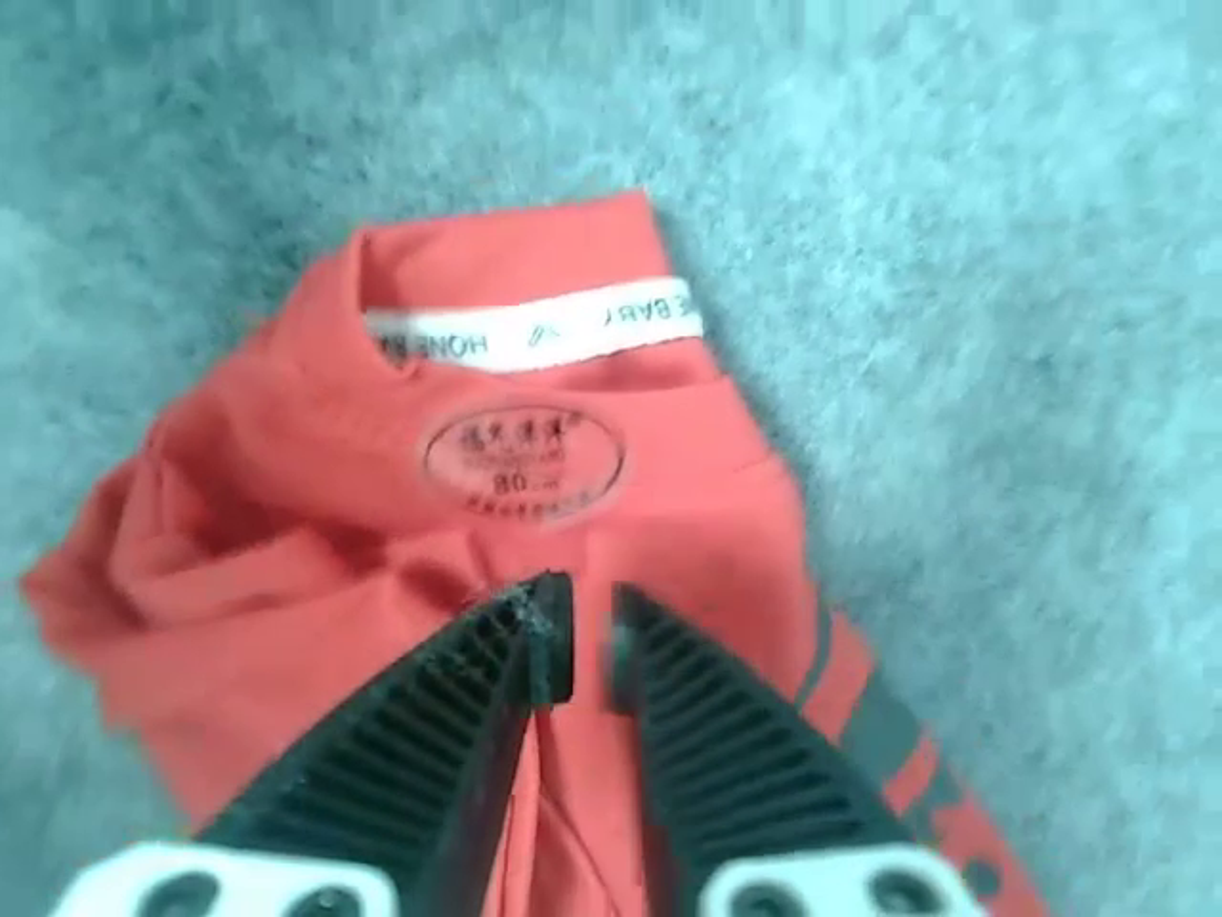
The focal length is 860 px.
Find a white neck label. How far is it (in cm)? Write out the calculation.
Pixel: (608, 319)
Edges: (383, 346), (698, 313)
Size in the image = √((698 − 383)² + (346 − 313)²) = 317 px
Physical size ≈ 5.3 cm
Depth = focal length × physical size ÷ size in the image = 860 × 5.3 ÷ 317 = 14.4 cm
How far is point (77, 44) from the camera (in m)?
0.14
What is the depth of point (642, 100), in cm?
15.4
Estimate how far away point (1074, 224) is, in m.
0.17
